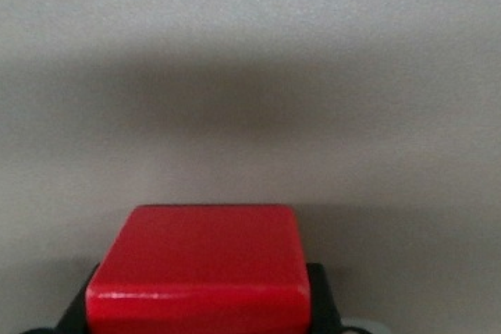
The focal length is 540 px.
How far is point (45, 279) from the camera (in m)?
0.168
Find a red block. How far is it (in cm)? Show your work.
Pixel: (198, 297)
Edges: (88, 311), (309, 311)
Apparent span = 309 - 88 = 221 px
Actual span ≈ 4.9 cm
Distance from the camera = focal length · actual span / apparent span = 540 · 4.9 / 221 = 12.0 cm
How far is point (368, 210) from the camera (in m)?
0.163
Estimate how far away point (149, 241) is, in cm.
14.1
